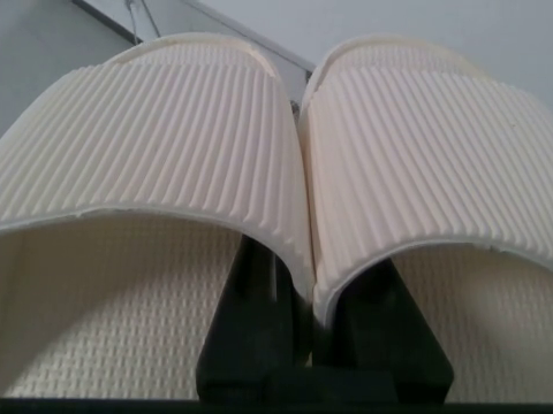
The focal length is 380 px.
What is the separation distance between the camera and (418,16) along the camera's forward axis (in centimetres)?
37.9

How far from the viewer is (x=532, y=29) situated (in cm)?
35.7

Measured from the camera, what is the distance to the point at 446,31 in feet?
1.200

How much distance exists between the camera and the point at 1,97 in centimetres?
164.8

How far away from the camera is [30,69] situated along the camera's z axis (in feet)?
5.593

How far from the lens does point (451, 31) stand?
1.199 ft

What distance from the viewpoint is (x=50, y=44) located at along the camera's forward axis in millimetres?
1754

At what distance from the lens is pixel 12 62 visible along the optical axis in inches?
67.57

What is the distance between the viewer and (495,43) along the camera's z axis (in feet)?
1.155
